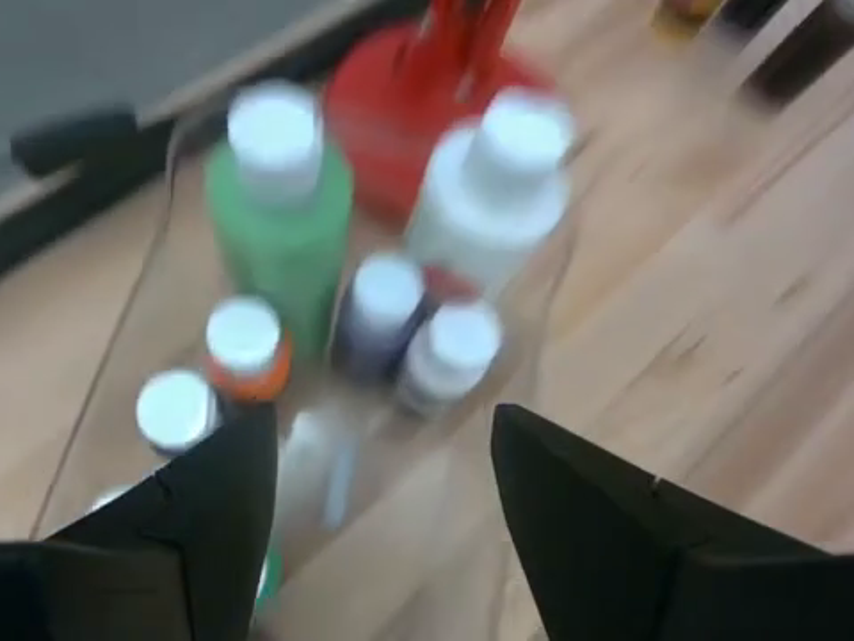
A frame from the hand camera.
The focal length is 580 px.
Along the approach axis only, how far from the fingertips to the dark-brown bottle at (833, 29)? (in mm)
Roughly 293mm
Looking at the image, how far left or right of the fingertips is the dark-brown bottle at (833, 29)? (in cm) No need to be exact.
29cm to the right
